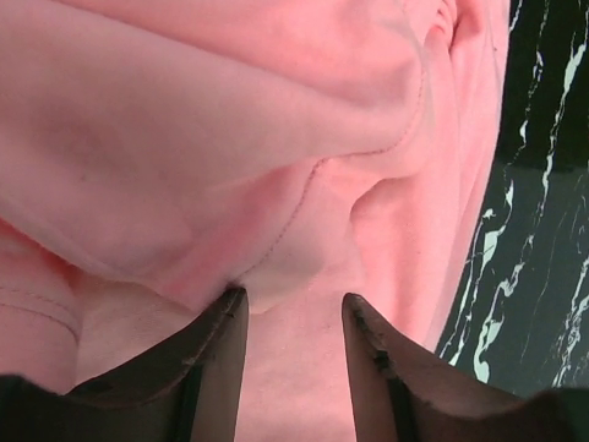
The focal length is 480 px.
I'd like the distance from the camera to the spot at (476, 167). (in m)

about 0.21 metres

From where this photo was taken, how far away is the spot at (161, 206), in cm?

about 12 centimetres

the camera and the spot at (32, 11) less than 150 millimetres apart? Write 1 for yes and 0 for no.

1

